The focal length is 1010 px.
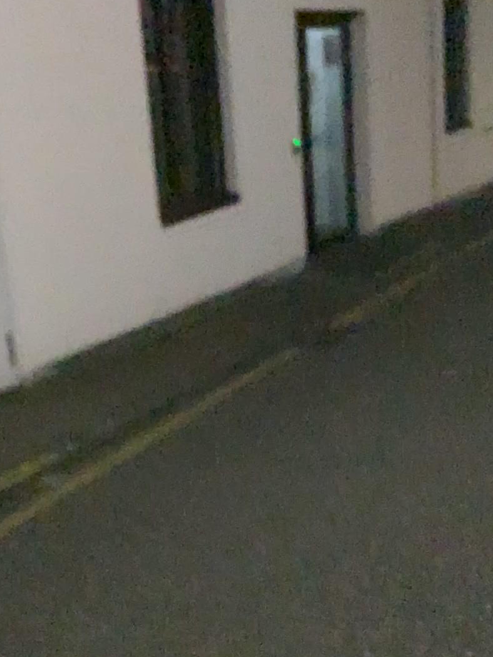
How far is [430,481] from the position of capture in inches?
153

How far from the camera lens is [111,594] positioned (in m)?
3.22

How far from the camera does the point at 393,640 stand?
281 cm

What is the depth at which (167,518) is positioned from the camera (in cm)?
378

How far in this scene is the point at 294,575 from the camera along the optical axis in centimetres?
325

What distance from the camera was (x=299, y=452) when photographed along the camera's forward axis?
434 cm

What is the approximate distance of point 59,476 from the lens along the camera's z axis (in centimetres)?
427
